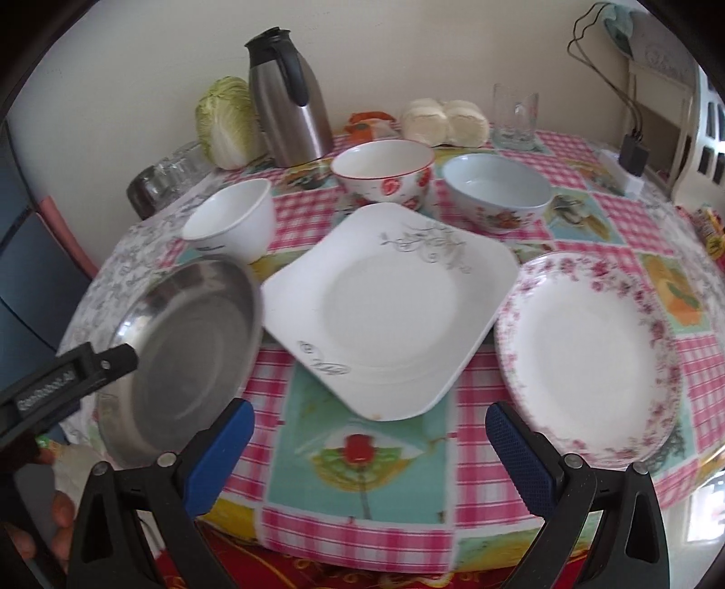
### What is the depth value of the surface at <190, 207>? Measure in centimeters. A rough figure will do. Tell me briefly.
It's roughly 45 cm from the lens.

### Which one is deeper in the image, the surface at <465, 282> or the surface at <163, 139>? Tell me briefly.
The surface at <163, 139> is more distant.

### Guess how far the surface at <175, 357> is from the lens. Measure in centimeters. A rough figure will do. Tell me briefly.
The camera is 24 cm from the surface at <175, 357>.

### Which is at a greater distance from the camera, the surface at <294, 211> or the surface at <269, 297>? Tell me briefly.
I'd go with the surface at <294, 211>.

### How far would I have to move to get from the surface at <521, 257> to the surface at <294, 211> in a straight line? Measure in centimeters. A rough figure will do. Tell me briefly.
That's roughly 28 cm.

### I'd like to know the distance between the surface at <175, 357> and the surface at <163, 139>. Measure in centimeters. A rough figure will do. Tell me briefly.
approx 75 cm

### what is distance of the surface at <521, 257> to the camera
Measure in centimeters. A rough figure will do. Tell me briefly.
The surface at <521, 257> sits about 23 cm away.

